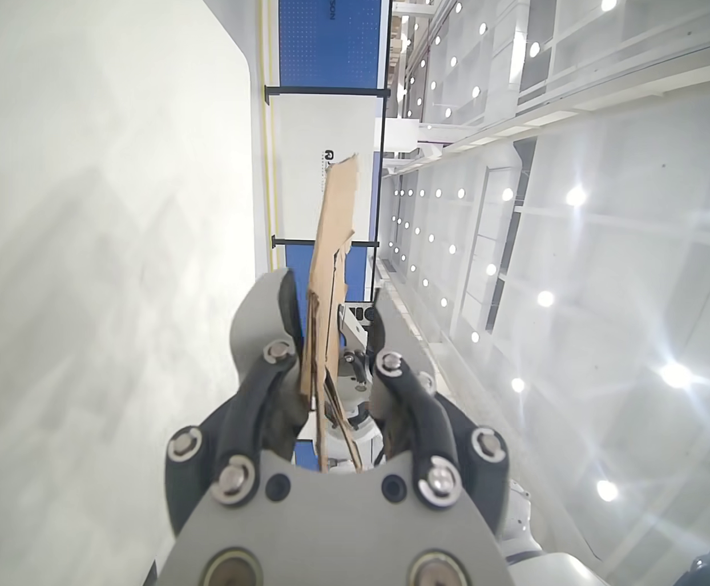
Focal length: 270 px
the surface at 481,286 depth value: 589.0 centimetres
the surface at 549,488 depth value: 407.2 centimetres
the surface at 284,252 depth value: 303.7 centimetres
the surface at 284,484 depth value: 5.9 centimetres
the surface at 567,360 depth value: 406.8 centimetres
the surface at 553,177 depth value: 434.3 centimetres
